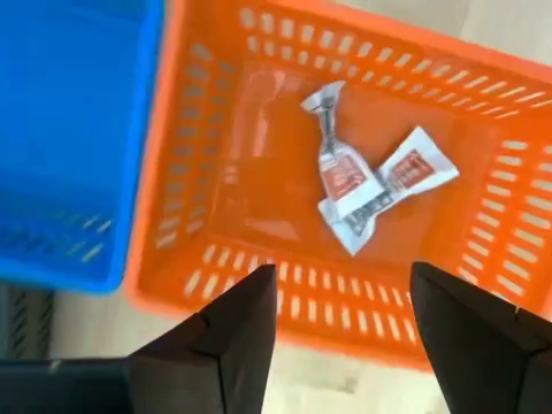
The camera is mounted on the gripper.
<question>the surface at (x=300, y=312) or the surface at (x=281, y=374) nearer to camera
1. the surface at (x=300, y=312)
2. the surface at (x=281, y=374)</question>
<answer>1</answer>
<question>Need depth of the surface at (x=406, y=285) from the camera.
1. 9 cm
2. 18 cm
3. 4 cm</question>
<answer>2</answer>
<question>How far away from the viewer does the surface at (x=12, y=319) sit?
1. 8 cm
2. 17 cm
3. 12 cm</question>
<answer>2</answer>
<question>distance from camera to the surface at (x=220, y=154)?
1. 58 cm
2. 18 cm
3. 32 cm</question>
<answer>2</answer>
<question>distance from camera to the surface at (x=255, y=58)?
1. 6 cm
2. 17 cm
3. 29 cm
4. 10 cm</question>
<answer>2</answer>
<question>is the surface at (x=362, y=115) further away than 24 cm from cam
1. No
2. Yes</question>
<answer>1</answer>
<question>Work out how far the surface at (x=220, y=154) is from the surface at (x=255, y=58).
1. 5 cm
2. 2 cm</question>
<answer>1</answer>
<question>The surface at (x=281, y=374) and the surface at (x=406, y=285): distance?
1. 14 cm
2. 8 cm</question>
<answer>2</answer>
